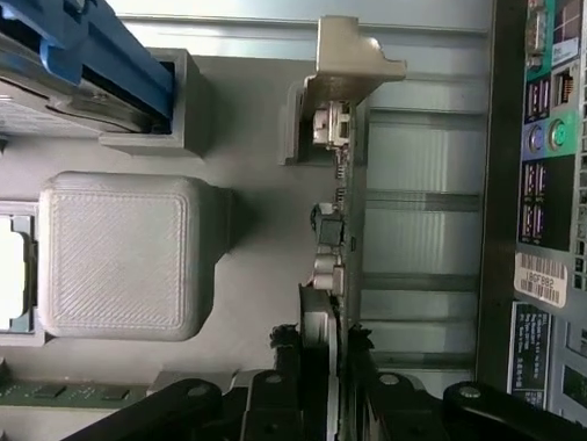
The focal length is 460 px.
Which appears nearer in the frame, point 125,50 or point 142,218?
point 142,218

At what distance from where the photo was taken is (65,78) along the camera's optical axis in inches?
3.63

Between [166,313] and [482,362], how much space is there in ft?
0.599

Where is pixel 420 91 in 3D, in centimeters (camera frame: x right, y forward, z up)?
(6.1, 21.9, 6.2)

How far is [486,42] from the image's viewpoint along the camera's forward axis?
0.707 feet

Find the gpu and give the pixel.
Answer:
(333, 219)

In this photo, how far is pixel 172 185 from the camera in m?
0.077

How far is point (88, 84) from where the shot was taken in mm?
109

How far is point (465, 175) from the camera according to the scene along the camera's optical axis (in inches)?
8.72

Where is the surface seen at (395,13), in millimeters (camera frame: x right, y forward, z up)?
(49, 217, 99)

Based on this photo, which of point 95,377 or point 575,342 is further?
point 95,377

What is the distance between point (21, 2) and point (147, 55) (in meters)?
0.073

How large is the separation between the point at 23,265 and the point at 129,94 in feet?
0.369

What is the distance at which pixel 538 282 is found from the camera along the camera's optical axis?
0.622 ft

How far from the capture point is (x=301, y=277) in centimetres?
21.9

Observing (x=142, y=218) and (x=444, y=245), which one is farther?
(x=444, y=245)

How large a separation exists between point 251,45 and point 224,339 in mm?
141

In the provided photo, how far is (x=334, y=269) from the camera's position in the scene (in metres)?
0.148

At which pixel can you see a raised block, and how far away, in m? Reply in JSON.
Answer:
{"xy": [120, 257], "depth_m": 0.075}
